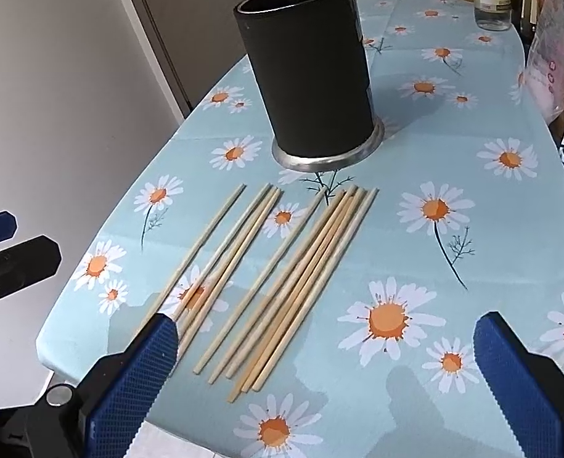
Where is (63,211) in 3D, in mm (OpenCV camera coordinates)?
(-916, -62, 1387)

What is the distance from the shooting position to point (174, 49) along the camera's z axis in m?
1.640

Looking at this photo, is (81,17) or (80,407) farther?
(81,17)

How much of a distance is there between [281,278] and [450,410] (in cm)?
15.8

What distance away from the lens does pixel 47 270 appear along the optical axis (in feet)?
0.490

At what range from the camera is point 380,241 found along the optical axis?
11.38 inches

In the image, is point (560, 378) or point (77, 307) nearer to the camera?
point (560, 378)

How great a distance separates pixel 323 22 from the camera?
0.263m

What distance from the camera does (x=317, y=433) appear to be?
8.11 inches

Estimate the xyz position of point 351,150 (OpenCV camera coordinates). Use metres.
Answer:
(0.066, -0.076, 0.356)

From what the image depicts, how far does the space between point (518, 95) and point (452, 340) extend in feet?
1.048

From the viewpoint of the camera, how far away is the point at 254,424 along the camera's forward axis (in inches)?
8.65

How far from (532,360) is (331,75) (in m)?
0.278

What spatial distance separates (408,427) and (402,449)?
0.046 feet

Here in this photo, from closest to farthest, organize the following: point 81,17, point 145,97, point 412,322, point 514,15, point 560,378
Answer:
point 560,378, point 412,322, point 514,15, point 81,17, point 145,97

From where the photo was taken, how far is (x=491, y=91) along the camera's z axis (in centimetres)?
37.9

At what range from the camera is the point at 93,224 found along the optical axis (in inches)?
60.81

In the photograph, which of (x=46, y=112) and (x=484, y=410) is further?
(x=46, y=112)

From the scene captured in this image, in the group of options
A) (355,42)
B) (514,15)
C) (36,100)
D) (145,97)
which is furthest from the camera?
(145,97)

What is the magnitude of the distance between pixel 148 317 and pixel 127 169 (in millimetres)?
1574

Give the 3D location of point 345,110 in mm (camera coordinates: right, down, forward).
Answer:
(56, -107, 327)

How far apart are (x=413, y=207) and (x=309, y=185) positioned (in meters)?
0.101

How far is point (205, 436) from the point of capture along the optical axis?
0.222 meters
